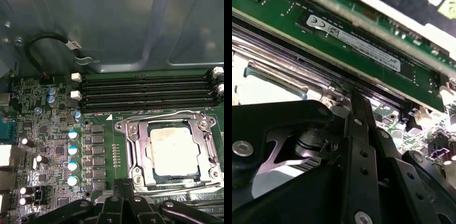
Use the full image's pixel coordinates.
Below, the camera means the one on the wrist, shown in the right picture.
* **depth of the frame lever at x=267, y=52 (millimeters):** 141
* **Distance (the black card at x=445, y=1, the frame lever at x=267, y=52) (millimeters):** 118
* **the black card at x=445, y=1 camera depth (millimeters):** 42
